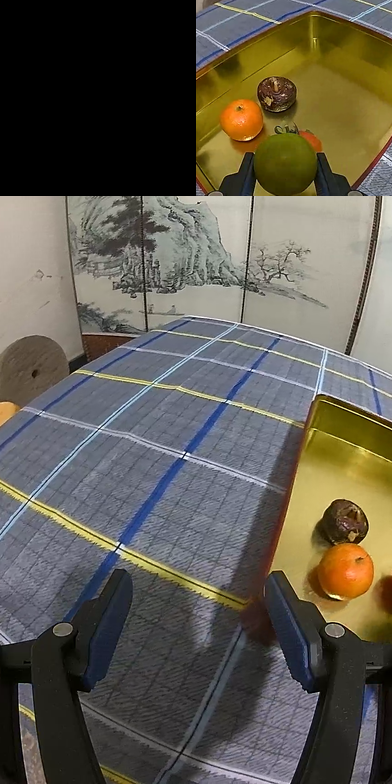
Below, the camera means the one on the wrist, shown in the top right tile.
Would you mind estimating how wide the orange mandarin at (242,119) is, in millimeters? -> 38 mm
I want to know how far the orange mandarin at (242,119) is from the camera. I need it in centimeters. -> 16.7 cm
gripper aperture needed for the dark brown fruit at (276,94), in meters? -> 0.040 m
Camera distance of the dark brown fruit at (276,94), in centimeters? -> 19.2 cm
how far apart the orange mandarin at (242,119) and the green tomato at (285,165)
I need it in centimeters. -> 8.3 cm
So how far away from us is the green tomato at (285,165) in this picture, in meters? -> 0.095 m
